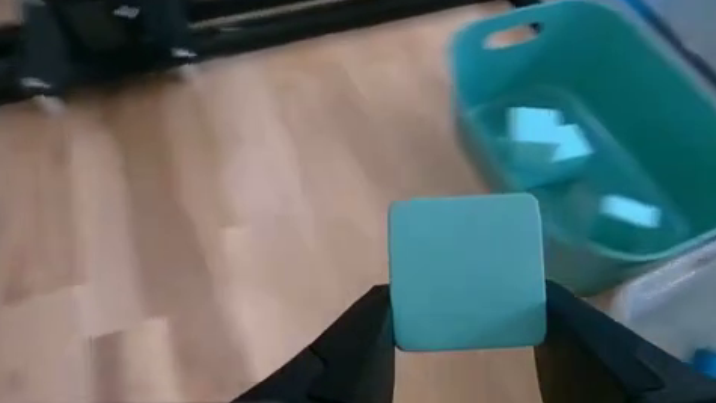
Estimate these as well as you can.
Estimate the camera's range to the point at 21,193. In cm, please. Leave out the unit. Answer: 36.3
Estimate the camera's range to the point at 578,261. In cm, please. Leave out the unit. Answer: 26.8
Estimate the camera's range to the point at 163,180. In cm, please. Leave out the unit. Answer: 36.6
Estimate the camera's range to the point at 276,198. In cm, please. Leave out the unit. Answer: 35.5
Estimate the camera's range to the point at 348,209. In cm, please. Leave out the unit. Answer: 34.8
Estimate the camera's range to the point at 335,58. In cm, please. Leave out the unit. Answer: 43.8
